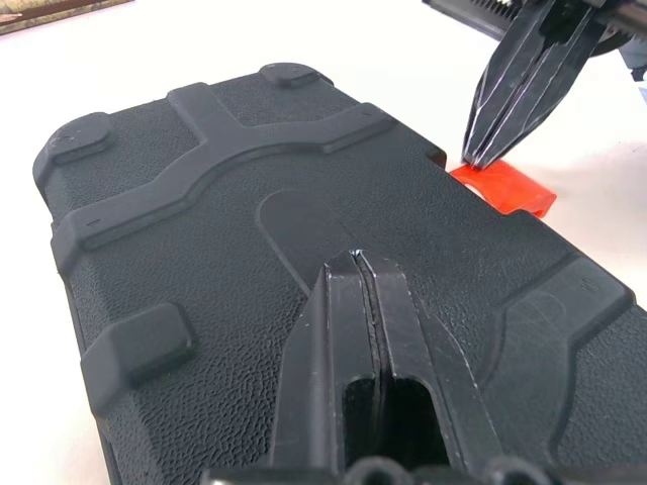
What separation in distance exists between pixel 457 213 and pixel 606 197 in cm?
14.8

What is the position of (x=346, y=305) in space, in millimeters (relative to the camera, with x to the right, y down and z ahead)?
(4, 10, 68)

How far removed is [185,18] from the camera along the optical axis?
1.335 ft

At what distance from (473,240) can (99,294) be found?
0.111 m

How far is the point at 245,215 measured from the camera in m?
0.133

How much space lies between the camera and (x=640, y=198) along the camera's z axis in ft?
0.718

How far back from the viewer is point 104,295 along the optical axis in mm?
114

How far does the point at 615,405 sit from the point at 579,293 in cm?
3.2

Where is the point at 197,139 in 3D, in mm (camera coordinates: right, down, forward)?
(-50, -43, 162)

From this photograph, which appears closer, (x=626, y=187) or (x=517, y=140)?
(x=517, y=140)

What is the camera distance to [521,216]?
129mm

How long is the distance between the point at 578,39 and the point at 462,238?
90mm

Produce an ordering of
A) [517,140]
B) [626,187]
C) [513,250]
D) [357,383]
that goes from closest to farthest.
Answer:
[357,383]
[513,250]
[517,140]
[626,187]

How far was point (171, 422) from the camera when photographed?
9.2 cm

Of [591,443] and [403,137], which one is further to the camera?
[403,137]

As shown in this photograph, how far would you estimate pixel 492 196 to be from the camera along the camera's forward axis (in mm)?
146

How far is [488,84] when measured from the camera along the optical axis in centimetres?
14.9

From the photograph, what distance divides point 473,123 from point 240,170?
8.9 cm

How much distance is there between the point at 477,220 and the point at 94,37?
41.0 cm

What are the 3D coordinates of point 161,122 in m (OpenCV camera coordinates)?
(-0.069, -0.053, 0.172)

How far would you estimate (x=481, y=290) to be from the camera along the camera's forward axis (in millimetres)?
108

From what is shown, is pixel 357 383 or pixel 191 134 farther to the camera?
pixel 191 134

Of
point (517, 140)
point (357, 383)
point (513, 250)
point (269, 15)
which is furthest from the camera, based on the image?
point (269, 15)
